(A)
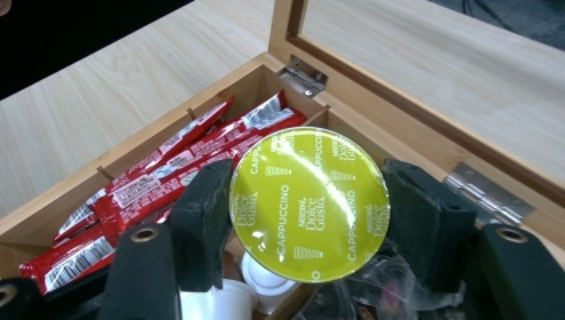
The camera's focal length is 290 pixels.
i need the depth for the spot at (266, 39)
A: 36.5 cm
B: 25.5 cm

A: 36.5 cm

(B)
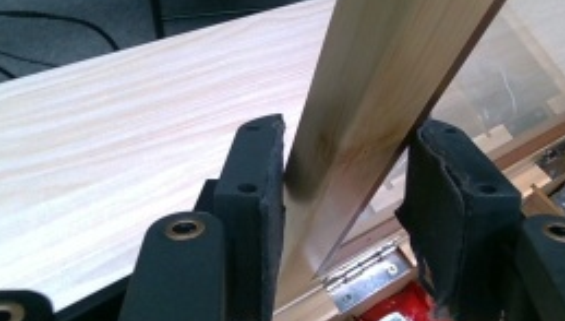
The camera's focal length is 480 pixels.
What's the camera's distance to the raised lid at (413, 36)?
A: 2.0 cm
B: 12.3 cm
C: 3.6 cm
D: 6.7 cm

D: 6.7 cm

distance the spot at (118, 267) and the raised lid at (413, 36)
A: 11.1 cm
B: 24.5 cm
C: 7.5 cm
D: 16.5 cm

B: 24.5 cm

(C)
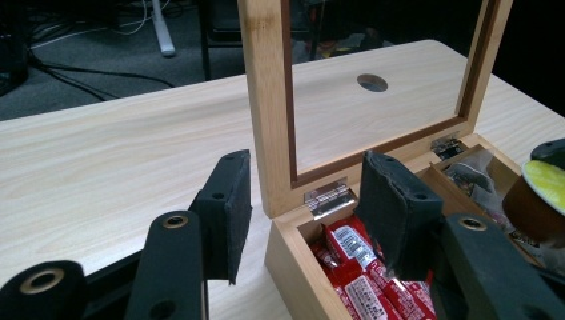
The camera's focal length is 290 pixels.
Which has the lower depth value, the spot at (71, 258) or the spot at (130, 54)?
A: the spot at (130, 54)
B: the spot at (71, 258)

B: the spot at (71, 258)

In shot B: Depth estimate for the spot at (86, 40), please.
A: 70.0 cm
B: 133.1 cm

B: 133.1 cm

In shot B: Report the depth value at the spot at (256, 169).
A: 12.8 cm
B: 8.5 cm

B: 8.5 cm

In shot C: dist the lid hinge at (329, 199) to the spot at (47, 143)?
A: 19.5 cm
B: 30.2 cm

B: 30.2 cm

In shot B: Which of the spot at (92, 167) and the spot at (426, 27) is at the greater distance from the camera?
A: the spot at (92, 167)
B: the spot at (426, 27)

A: the spot at (92, 167)

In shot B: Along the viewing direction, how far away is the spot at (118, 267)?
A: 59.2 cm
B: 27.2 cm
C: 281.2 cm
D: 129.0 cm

B: 27.2 cm

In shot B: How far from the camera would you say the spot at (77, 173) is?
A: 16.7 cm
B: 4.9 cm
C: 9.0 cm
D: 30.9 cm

D: 30.9 cm

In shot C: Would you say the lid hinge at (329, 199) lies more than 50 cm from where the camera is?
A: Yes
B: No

B: No

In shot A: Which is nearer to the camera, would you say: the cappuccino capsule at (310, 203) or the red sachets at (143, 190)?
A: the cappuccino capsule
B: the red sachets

A: the cappuccino capsule

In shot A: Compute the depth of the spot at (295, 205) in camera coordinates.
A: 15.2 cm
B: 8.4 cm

B: 8.4 cm

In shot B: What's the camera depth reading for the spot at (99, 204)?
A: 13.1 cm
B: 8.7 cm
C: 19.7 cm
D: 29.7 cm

D: 29.7 cm

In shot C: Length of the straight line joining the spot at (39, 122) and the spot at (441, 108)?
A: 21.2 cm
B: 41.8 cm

B: 41.8 cm

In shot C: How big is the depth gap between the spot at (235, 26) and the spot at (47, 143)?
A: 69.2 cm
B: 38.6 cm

A: 69.2 cm

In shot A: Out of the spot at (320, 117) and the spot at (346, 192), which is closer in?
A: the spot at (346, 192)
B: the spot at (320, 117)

A: the spot at (346, 192)

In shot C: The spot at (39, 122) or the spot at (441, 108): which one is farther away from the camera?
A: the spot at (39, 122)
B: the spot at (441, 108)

A: the spot at (39, 122)

